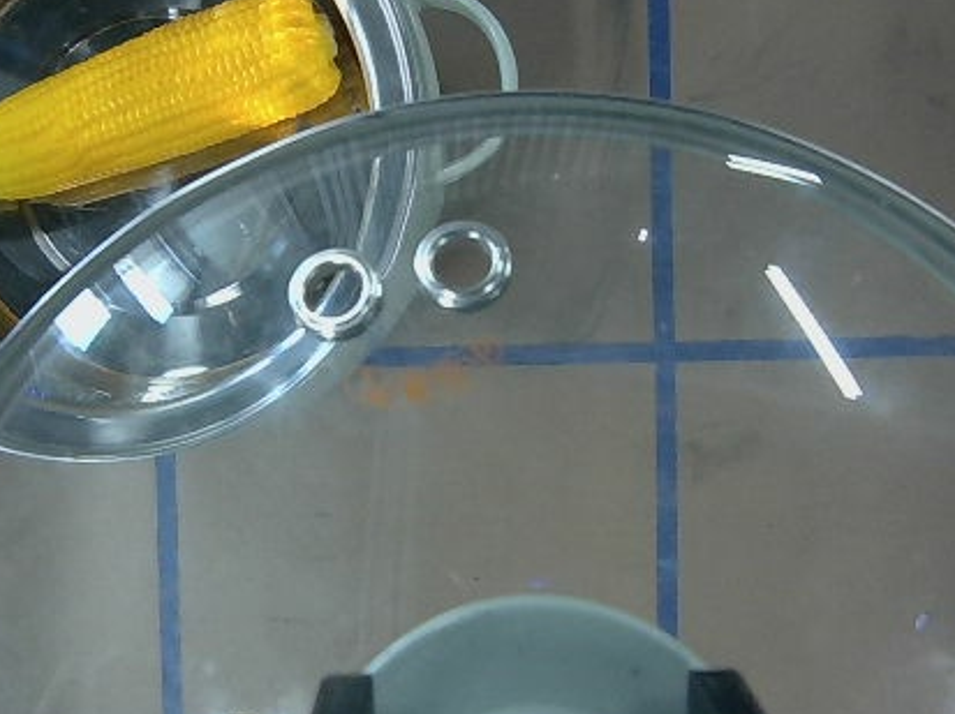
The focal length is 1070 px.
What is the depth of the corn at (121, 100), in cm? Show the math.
Physical size ≈ 4.7 cm
Edges: (100, 53), (150, 165)
Size in pixels = √((150 − 100)² + (165 − 53)²) = 123 px
Distance from the camera = focal length × physical size / size in pixels = 1070 × 4.7 / 123 = 40.9 cm
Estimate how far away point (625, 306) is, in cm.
49.8
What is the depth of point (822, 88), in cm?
50.3
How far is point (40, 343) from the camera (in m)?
0.22
